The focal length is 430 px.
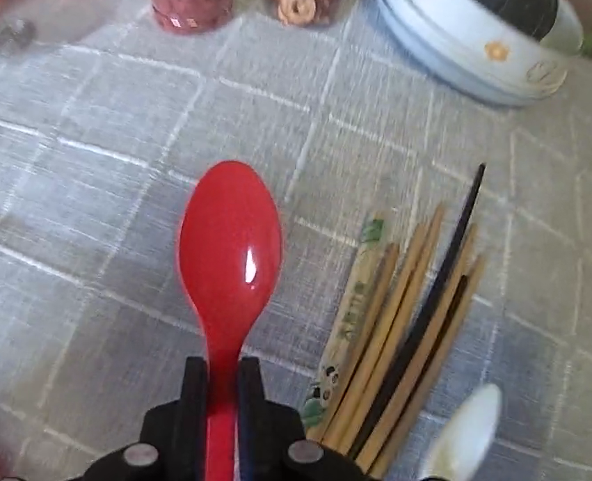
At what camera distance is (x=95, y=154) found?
0.691 ft

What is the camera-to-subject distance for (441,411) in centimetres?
20.1

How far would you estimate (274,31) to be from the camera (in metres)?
0.270

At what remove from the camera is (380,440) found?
0.609 feet

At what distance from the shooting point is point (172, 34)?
253 mm

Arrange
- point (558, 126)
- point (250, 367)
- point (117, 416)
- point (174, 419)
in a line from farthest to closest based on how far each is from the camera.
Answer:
point (558, 126) > point (117, 416) > point (250, 367) > point (174, 419)

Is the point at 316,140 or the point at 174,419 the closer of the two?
the point at 174,419

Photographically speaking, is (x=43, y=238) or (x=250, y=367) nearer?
(x=250, y=367)

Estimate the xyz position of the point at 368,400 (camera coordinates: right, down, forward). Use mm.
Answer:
(36, 74, 191)

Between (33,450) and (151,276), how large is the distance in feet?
0.339

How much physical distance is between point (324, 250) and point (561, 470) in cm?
20.9

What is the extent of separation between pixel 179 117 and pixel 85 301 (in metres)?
0.114

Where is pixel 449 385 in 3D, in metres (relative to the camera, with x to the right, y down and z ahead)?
(0.084, 0.074, 0.207)

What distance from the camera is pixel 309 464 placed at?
0.073m

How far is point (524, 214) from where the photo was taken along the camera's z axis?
25.9cm

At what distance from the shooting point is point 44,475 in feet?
0.488

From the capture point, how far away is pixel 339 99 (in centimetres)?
25.7

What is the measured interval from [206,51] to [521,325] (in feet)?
0.842

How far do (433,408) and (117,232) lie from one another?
184mm

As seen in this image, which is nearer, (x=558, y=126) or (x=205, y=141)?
(x=205, y=141)

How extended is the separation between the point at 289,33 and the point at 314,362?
0.214 m

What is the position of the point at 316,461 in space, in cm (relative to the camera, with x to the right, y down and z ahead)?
(0.5, 4.2, 7.4)

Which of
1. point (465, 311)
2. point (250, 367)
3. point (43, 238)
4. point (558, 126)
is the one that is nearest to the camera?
point (250, 367)
